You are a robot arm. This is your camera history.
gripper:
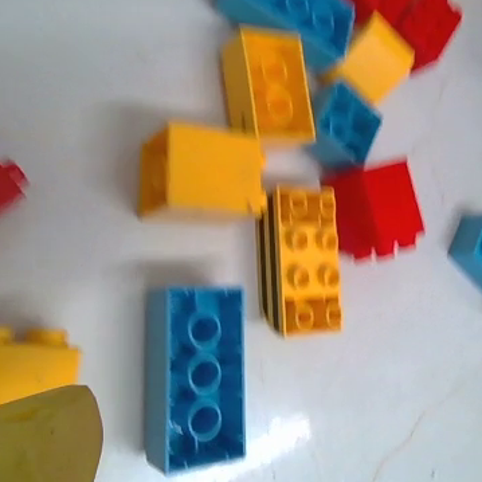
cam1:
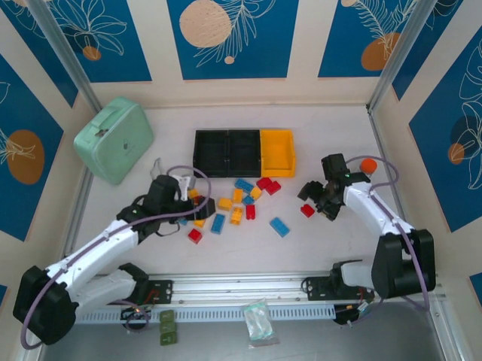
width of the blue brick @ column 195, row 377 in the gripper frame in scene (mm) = 37
